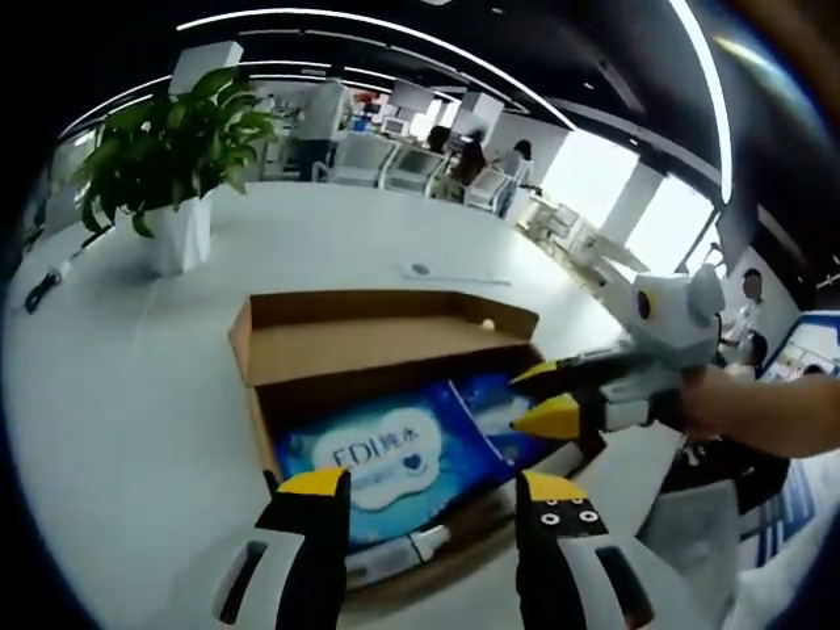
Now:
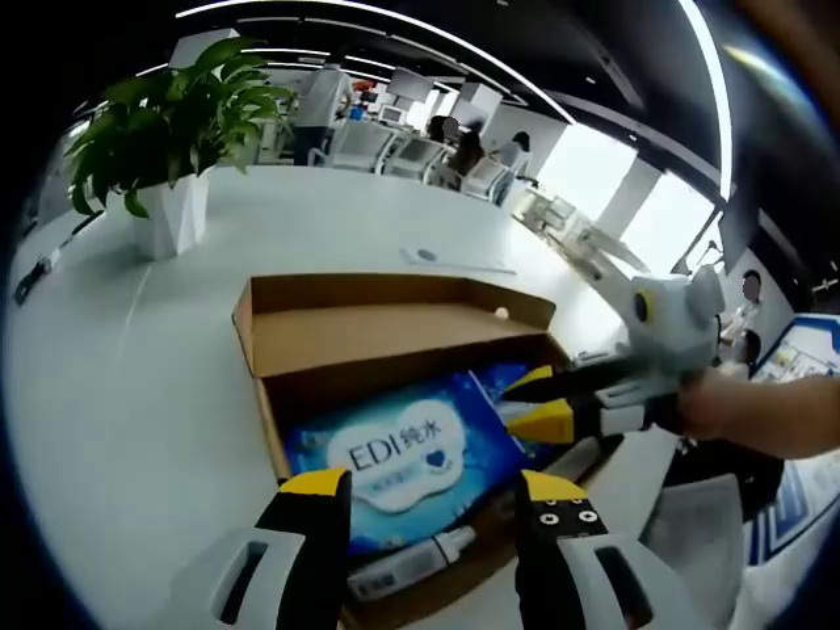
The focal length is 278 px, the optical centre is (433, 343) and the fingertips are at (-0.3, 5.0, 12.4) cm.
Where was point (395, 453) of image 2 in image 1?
[374, 456]
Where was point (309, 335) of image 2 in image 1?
[300, 349]
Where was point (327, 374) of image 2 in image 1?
[315, 384]
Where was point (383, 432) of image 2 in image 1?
[365, 437]
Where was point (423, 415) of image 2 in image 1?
[402, 422]
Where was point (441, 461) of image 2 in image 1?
[417, 464]
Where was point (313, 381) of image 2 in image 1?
[302, 390]
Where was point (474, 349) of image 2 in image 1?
[453, 361]
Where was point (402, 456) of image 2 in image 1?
[381, 458]
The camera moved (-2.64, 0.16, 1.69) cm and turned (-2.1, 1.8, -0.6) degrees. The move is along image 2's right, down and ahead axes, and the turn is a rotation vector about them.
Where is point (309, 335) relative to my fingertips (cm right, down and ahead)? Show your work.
Same point in image 1: (300, 349)
Lens distortion: too large to triangulate
Estimated depth: about 20.8 cm
Right of the camera: about -10.0 cm
Down from the camera: about -0.7 cm
Offset = (right, down, depth) - fingertips = (-10.0, -0.7, 20.8) - (-0.3, 5.0, 12.4) = (-9.7, -5.7, 8.4) cm
Between the fingers? no
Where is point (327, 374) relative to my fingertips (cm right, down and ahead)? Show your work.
Same point in image 1: (315, 384)
Lens distortion: too large to triangulate
Estimated depth: about 17.0 cm
Right of the camera: about -6.9 cm
Down from the camera: about 2.0 cm
Offset = (right, down, depth) - fingertips = (-6.9, 2.0, 17.0) - (-0.3, 5.0, 12.4) = (-6.6, -3.0, 4.6) cm
Between the fingers? no
